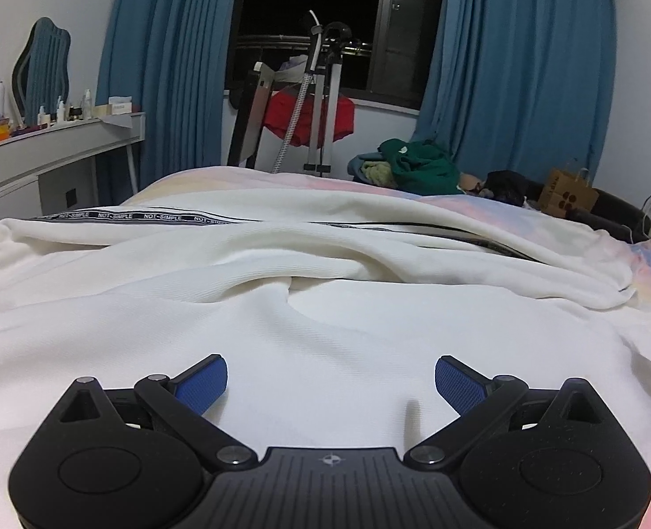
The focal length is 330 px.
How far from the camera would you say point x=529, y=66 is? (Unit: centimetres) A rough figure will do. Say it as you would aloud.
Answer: One hundred forty-seven centimetres
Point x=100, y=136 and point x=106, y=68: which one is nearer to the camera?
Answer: Point x=100, y=136
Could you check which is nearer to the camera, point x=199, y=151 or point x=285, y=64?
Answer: Point x=199, y=151
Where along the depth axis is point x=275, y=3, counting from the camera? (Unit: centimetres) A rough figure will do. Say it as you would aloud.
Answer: One hundred eighty-one centimetres
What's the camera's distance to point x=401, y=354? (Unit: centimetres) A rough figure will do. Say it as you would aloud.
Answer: Twenty-three centimetres
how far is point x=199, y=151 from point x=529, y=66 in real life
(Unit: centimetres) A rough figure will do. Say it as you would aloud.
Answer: Two hundred six centimetres
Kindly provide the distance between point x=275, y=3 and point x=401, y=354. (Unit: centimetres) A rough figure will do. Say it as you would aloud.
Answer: Two hundred fifty-five centimetres
